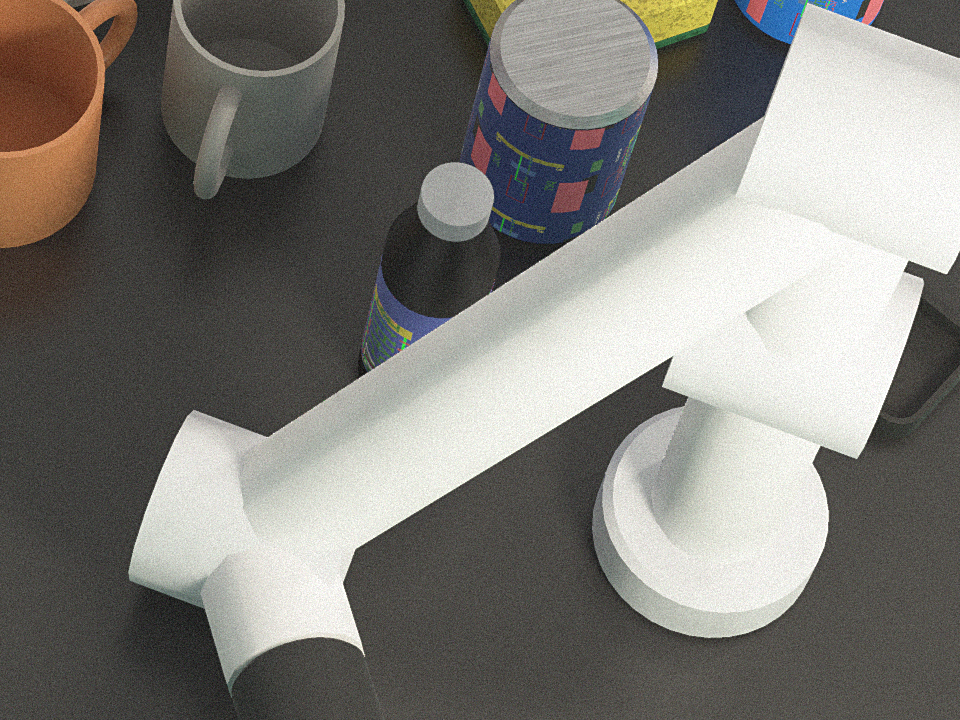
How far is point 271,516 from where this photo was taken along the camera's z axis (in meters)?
1.583

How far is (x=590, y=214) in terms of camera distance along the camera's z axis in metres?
1.751

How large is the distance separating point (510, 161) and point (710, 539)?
0.195 meters

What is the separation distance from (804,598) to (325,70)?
31.3 cm

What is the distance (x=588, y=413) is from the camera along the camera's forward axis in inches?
68.15

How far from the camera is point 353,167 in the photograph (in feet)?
5.818

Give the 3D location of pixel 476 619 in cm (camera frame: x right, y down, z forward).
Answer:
(-0.2, 11.2, 167.7)

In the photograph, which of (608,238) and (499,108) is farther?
(499,108)

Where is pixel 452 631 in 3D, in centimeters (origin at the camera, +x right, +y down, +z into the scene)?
(-1.2, 11.7, 167.3)

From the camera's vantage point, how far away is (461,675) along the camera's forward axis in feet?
5.460

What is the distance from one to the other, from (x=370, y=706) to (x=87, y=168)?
0.987 ft

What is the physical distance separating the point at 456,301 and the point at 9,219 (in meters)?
0.216

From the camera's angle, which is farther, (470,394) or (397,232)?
(397,232)

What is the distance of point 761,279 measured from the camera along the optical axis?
1.445 metres

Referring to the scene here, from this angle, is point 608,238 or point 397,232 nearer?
point 608,238

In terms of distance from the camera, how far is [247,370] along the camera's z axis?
5.636 ft

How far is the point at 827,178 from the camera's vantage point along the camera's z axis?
4.572ft
